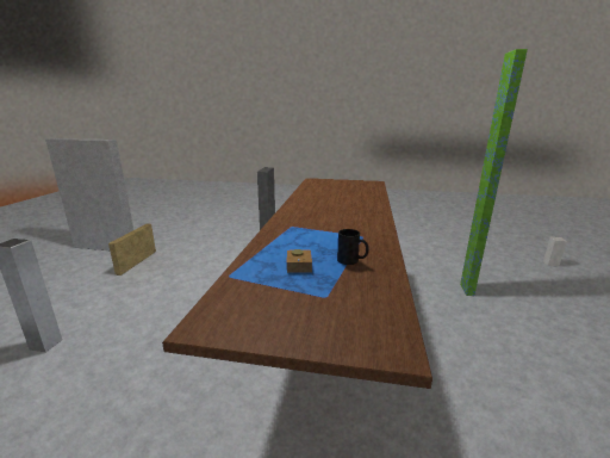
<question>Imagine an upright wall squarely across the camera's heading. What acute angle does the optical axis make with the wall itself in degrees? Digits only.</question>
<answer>70</answer>
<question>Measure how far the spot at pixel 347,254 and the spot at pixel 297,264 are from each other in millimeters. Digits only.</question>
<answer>166</answer>
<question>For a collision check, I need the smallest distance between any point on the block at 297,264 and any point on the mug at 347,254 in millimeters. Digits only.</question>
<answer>88</answer>
